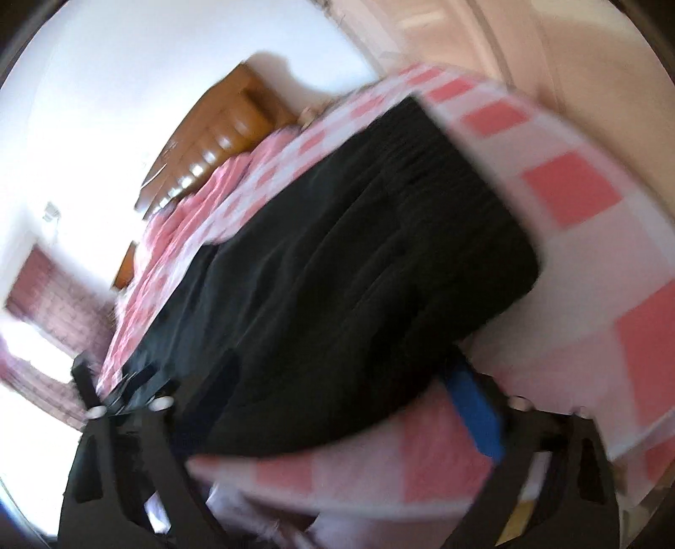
Compared with point (x=249, y=157), is point (x=409, y=411) farther from the camera?
1) Yes 2) No
Answer: 2
Compared with point (x=549, y=282), is point (x=263, y=366) farther from the camera?
1) No 2) Yes
Answer: 2
Compared with point (x=179, y=316), is point (x=508, y=385) farther from the camera?
1) No 2) Yes
Answer: 1
If you measured straight from point (x=268, y=197) to point (x=263, y=366) with a ruler, what would you get?
1) 0.299 metres 2) 1.205 metres 3) 0.149 metres 4) 0.600 metres
Answer: 1
Find the distance between point (x=268, y=197) and the camera.
1) 0.129 metres 2) 0.386 metres 3) 0.223 metres
Answer: 2
Say how far point (x=409, y=411) is from point (x=249, y=157).
1) 0.403 metres 2) 0.632 metres 3) 1.558 metres 4) 0.993 metres
Answer: 3
